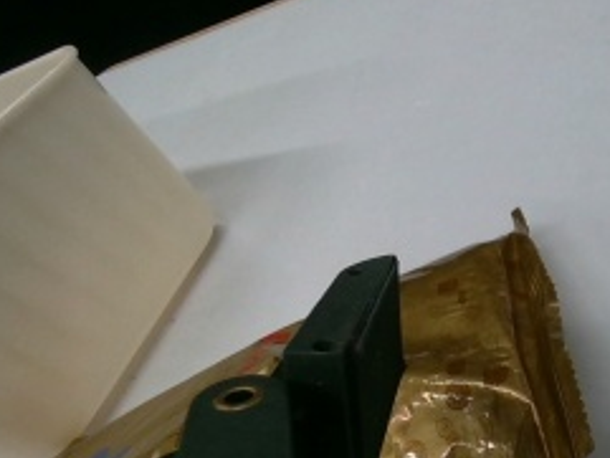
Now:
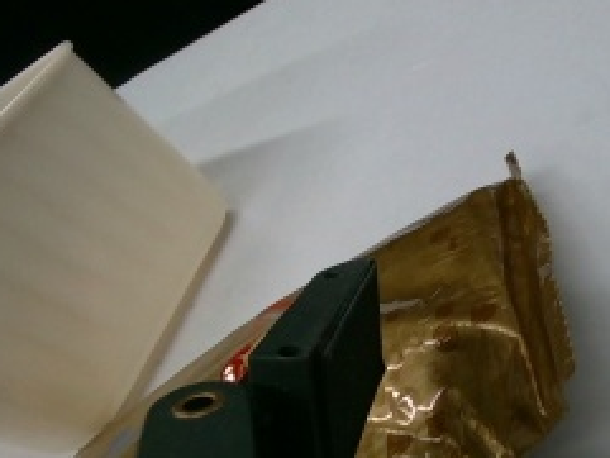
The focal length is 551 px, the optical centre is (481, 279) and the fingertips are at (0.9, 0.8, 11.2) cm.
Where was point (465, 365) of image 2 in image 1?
[475, 425]
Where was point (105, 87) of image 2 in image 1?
[103, 93]
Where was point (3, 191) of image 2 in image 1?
out of view
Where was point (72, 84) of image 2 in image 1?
[74, 90]
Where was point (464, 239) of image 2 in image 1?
[473, 294]
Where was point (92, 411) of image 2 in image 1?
[59, 426]
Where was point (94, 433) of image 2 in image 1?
[60, 450]
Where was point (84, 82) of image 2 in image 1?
[87, 89]
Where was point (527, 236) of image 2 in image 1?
[534, 296]
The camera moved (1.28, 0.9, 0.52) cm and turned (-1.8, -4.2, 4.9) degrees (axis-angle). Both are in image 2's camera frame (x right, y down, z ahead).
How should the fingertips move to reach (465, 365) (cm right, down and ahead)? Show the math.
In image 1: (475, 425)
Lens distortion: small
Without the rotation = (475, 425) rotated by (1.8, 4.2, -4.9) degrees = (527, 405)
Disparity in x = 527 − 465 = 62 px
Pixels from centre = 527 − 481 = 46 px
Depth = (focal length × move right − pixels from centre × move ahead) / disparity = (551 × 1.28 − 46 × 0.52) / 62 = (705.28 − 23.92) / 62 = 681.36 / 62 = 11.0 cm
Right of the camera = (x − centre x) × depth / focal length = (465 − 481) × 11.0 / 551 = -0.3 cm
Down from the camera = (y − centre y) × depth / focal length = (365 − 279) × 11.0 / 551 = 1.7 cm
From the fingertips = (right, down, depth) − fingertips = (-0.3, 1.7, 11.0) − (0.9, 0.8, 11.2) = (-1.2, 0.9, -0.2) cm
Between the fingers? yes
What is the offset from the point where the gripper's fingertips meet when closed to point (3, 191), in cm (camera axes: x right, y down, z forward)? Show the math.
In image 1: out of view, so can't triangulate
Depth ≈ 18.2 cm
Right of the camera = (x − centre x) × depth / focal length = (3 − 481) × 18.2 / 551 = -15.8 cm
Down from the camera = (y − centre y) × depth / focal length = (191 − 279) × 18.2 / 551 = -2.9 cm
From the fingertips = (right, down, depth) − fingertips = (-15.8, -2.9, 18.2) − (0.9, 0.8, 11.2) = (-16.7, -3.7, 7.0) cm
Between the fingers? no
